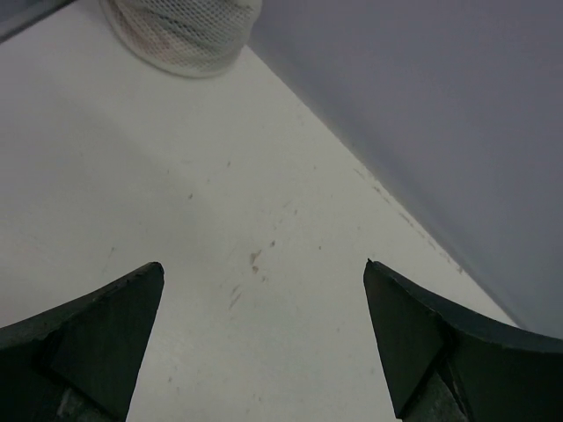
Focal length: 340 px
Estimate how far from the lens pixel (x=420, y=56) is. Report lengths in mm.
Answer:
412 mm
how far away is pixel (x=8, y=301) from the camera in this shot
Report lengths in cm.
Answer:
25.0 cm
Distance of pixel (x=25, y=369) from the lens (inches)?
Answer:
2.7 in
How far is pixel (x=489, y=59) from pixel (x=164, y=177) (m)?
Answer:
0.381 m
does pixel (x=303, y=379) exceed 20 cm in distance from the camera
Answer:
Yes
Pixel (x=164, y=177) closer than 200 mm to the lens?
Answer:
No
